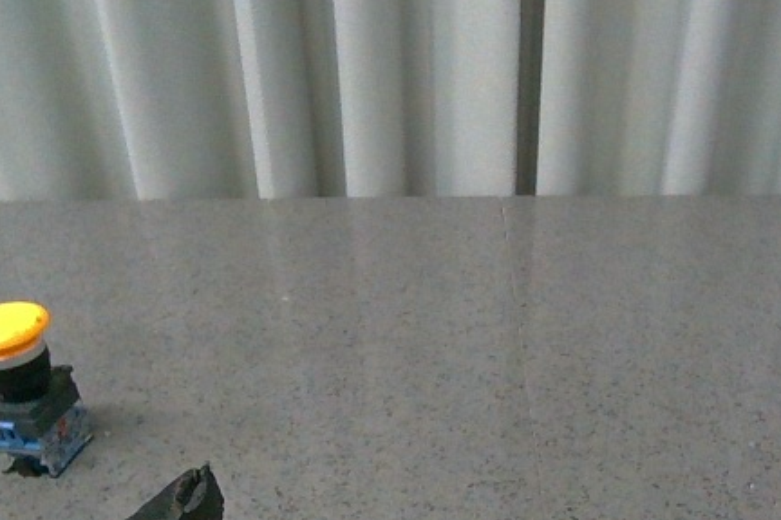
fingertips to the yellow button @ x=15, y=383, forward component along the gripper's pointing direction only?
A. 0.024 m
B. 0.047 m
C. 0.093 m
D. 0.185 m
D
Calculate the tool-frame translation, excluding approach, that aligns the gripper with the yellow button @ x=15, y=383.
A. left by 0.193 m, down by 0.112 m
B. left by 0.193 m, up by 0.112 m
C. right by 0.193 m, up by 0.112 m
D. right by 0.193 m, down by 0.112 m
A
